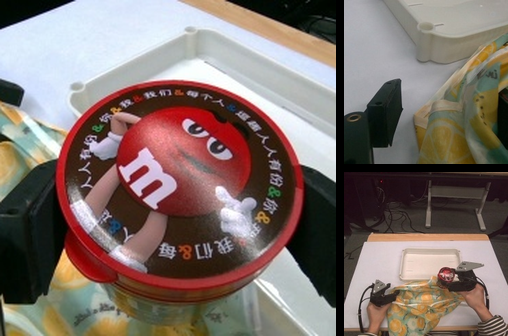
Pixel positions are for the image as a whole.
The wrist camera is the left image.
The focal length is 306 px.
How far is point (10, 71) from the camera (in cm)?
39.9
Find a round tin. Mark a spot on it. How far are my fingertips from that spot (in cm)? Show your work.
Where the fingertips would meet: at (169, 185), depth ≈ 11.2 cm
Round tin: at (178, 182), depth ≈ 8.1 cm
Forward = object depth − fingertip depth = 8.1 − 11.2 = -3.1 cm
Right of the fingertips ≈ 0.0 cm
Down from the fingertips ≈ -0.3 cm
Total distance = √(forward² + right² + down²) = √((-3.1)² + 0.0² + (-0.3)²) = 3.1 cm
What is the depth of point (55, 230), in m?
0.083
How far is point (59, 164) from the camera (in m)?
0.085
